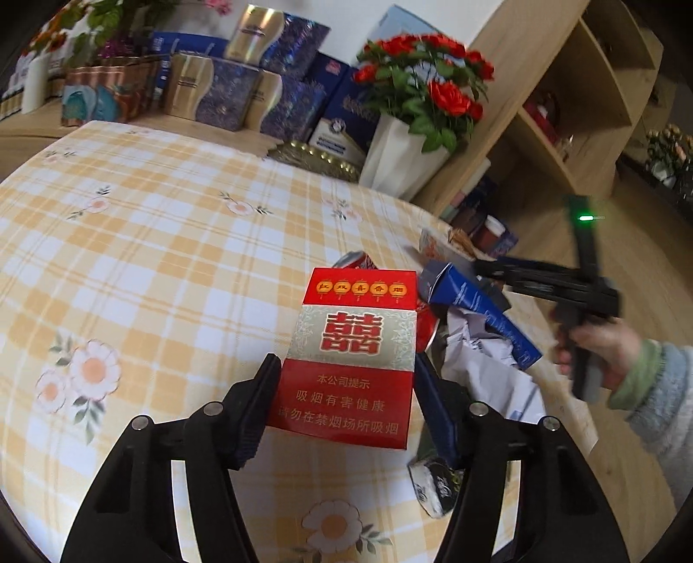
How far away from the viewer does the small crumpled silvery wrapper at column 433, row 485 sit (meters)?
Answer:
0.141 m
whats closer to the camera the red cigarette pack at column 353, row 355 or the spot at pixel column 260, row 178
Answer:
the red cigarette pack at column 353, row 355
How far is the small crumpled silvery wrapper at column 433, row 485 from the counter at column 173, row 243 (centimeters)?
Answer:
28.3 cm
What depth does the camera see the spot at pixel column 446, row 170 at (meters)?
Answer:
0.531 m
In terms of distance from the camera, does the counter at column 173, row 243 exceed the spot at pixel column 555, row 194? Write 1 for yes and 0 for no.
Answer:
0
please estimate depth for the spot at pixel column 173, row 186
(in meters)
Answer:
0.245 m
